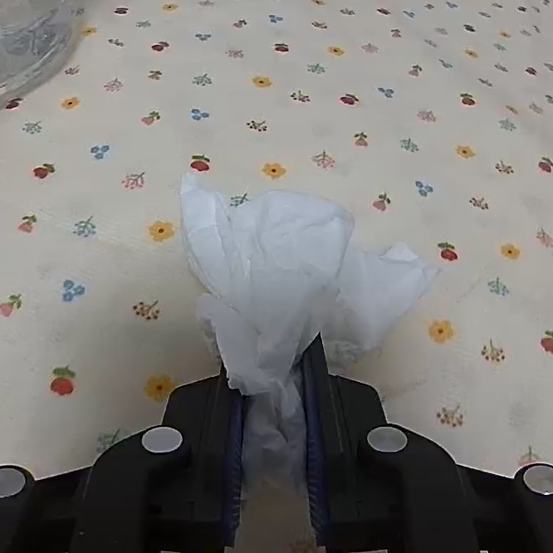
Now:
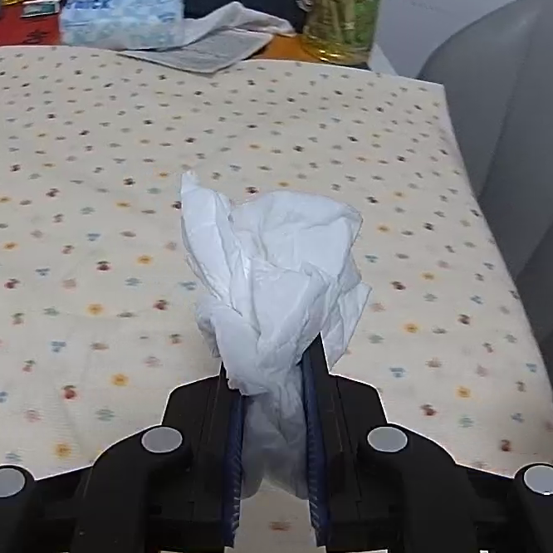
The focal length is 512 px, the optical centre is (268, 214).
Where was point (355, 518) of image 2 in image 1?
on the gripper
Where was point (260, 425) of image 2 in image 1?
moved
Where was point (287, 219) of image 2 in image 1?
moved
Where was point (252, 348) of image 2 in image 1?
moved
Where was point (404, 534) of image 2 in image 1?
on the gripper
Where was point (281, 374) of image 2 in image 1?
moved
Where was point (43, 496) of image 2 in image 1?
on the gripper
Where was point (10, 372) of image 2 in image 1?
out of view
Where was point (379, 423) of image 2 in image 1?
on the gripper
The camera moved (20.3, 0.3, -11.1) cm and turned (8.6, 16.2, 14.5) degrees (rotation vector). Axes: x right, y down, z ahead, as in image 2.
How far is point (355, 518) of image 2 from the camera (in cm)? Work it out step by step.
Same point in image 1: it moves with the camera, so can't triangulate
Depth by eye ≈ 6.5 cm
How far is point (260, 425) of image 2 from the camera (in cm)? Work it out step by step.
Same point in image 1: it moved, so can't triangulate
Depth by eye ≈ 10.2 cm
